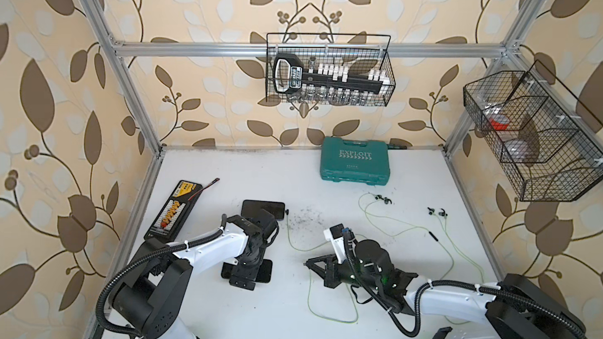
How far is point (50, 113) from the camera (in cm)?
73.2
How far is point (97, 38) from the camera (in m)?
0.90
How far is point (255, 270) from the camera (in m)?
0.80
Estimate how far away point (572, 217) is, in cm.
74.3
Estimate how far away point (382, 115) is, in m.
1.15
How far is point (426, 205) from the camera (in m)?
1.07
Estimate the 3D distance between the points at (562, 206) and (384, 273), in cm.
51.6
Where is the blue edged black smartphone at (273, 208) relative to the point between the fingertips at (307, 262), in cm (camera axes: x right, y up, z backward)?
-9.8, 12.1, -24.0
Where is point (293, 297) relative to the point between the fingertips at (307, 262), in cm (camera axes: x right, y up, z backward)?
-3.6, -11.2, -4.0
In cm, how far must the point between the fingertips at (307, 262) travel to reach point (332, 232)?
12.6
